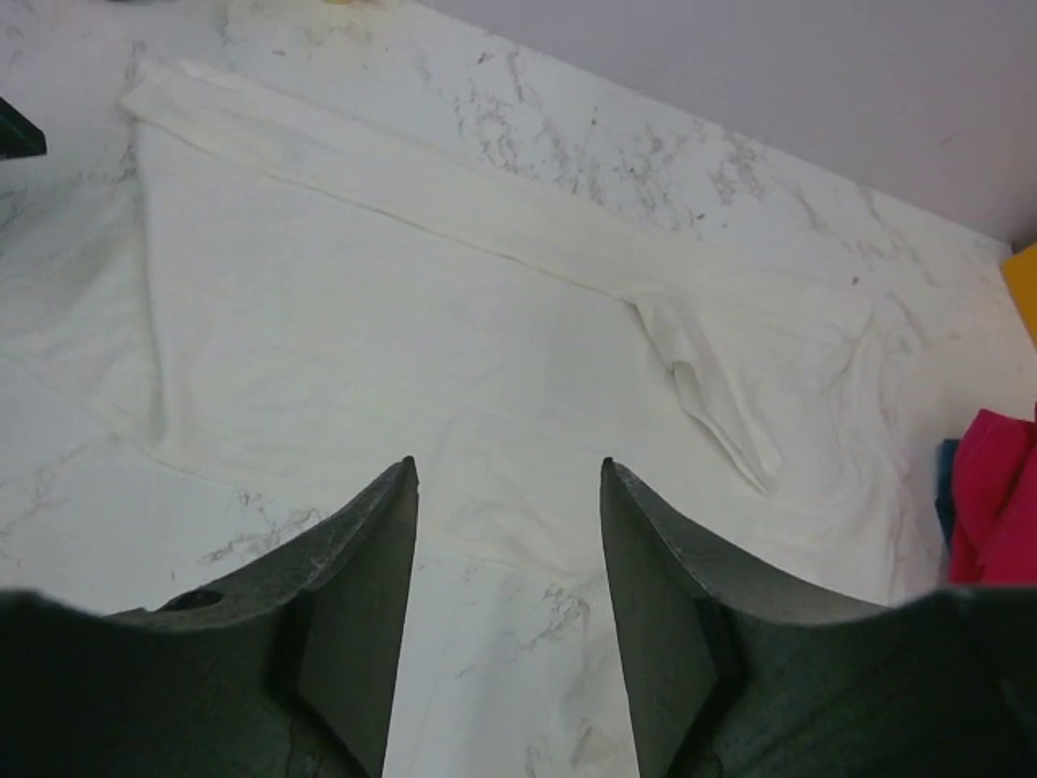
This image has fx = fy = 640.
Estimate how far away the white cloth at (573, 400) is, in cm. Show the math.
True size ≈ 61.1 cm
Opposite edges: (96, 232), (900, 516)
Size in the image = √((900 - 96)² + (516 - 232)²) = 853 px
Distance from the camera = focal length · true size / size in the image = 640 · 61.1 / 853 = 45.8 cm
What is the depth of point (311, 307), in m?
0.436
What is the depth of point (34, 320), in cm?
37.9
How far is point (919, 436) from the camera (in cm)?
52.8
